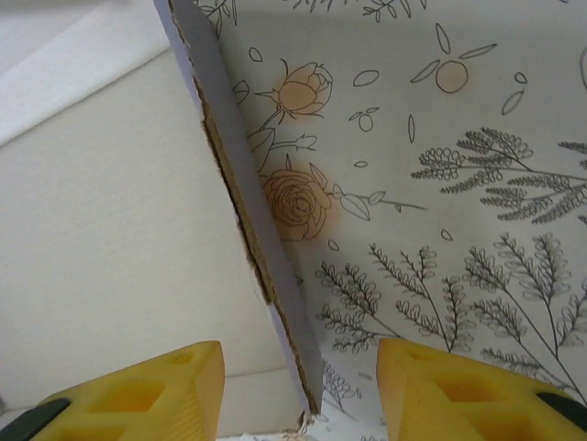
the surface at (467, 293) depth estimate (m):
0.12
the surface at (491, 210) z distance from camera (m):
0.11
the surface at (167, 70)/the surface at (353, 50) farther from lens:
surface at (167, 70)
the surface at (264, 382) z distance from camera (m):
0.14
